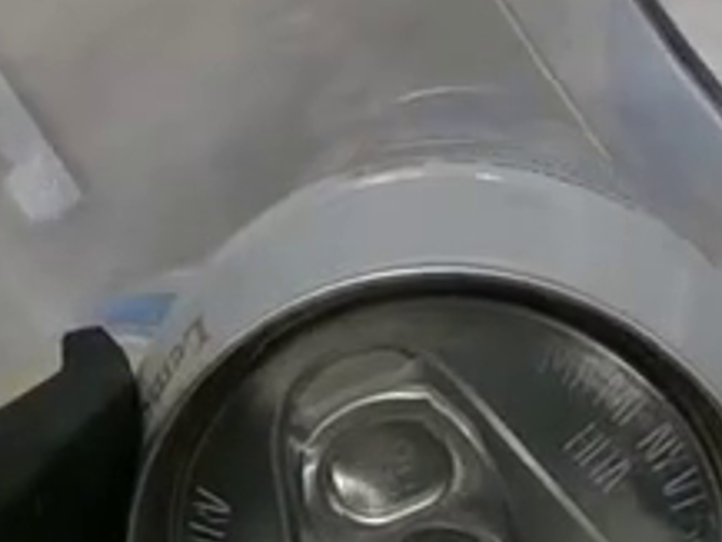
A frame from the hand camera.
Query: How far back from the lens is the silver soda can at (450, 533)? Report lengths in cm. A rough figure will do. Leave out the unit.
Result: 10
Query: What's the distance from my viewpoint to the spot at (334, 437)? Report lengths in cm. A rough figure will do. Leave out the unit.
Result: 10
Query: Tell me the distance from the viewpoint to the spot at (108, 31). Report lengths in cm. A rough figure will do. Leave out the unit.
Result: 22
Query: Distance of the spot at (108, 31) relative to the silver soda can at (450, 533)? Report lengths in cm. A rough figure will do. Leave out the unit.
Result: 15
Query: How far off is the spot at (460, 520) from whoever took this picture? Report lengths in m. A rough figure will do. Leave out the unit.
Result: 0.10
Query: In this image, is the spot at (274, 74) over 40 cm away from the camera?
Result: No.
